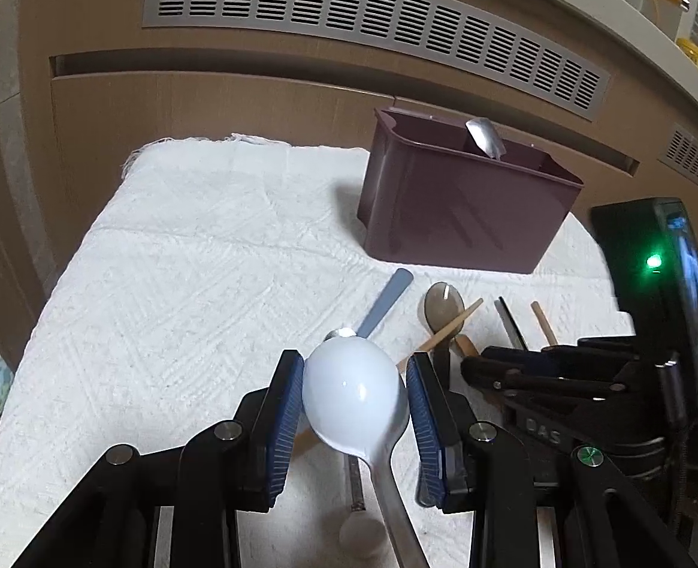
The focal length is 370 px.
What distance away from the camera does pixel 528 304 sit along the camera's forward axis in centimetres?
30.0

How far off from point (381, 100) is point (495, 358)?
31.5 centimetres

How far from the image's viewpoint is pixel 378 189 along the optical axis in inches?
10.63

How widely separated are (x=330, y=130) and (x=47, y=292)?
20.46 inches

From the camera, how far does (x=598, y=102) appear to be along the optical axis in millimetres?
384

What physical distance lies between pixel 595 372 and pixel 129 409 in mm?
252

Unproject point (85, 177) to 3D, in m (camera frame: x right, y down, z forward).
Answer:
(-0.363, -0.140, 0.396)

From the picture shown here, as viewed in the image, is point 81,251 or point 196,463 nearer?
point 196,463

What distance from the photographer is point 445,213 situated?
27.4 cm

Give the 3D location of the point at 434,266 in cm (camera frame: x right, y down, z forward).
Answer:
(7.3, -1.5, 31.0)

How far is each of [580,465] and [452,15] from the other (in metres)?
0.42

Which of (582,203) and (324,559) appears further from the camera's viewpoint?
(582,203)

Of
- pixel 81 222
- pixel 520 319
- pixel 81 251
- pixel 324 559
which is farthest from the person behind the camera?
pixel 81 222

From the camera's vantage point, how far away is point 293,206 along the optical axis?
0.33 metres

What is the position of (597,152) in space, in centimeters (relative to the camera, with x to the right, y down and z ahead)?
(38.6, -19.8, 44.9)

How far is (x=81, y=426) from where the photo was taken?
0.15m

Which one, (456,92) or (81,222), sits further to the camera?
(81,222)

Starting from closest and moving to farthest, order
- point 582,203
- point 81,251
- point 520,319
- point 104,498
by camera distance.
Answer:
point 104,498, point 81,251, point 520,319, point 582,203

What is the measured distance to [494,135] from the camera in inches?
11.99

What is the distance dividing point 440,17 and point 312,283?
319mm

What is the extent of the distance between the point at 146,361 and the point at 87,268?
0.10 m

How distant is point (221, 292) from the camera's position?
0.24 metres

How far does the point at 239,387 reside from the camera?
19.3cm
